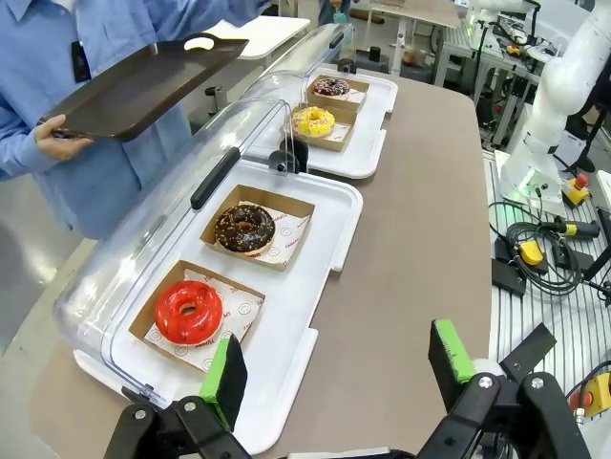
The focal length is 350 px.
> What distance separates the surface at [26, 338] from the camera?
Somewhere near 1133 millimetres.
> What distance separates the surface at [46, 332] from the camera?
Somewhere near 1171 millimetres.
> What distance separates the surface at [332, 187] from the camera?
Somewhere near 598 millimetres.
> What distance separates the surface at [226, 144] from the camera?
Somewhere near 402 millimetres.
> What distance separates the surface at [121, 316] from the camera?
Somewhere near 261 millimetres.
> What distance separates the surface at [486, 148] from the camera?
Somewhere near 2263 millimetres.
